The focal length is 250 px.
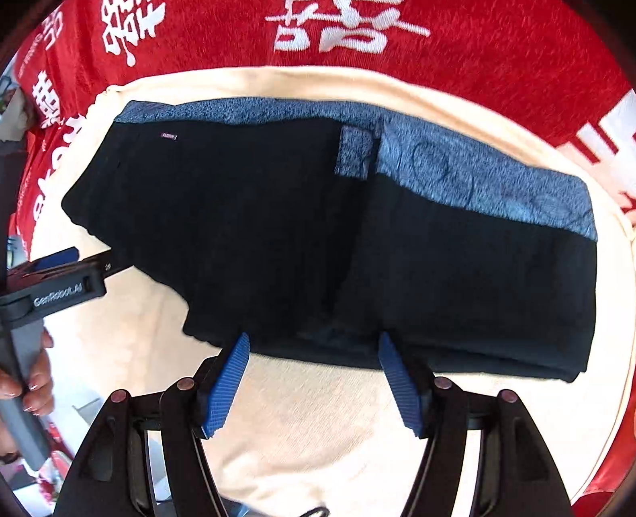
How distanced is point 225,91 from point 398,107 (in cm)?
21.1

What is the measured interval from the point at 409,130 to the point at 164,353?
27.1cm

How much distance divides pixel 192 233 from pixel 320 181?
105 mm

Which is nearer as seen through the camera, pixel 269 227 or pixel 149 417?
pixel 149 417

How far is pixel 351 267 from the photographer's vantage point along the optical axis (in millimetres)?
129

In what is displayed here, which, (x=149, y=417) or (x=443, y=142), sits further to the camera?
(x=443, y=142)

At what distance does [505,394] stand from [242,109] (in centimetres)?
26.7

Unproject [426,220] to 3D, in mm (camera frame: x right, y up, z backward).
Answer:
(63, 22, -133)

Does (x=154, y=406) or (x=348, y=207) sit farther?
(x=348, y=207)

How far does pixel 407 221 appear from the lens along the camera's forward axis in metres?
0.131

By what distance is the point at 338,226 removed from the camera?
0.141 metres

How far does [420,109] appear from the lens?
176 mm

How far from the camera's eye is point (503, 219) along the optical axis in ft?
0.428

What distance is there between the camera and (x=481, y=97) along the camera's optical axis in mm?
155

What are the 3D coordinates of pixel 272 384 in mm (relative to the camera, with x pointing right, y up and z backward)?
(-31, -87, -152)

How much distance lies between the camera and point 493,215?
5.19 inches

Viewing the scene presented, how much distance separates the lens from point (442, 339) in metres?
0.119

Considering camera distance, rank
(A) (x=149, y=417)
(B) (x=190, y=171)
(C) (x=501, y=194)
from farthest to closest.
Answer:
(B) (x=190, y=171) > (C) (x=501, y=194) > (A) (x=149, y=417)

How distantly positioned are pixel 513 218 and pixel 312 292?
146 millimetres

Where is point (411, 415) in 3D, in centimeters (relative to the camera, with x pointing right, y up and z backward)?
(3.2, -5.3, -6.7)

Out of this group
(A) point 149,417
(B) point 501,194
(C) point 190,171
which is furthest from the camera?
(C) point 190,171

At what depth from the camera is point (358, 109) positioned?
0.528 feet

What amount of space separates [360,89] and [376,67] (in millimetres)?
28
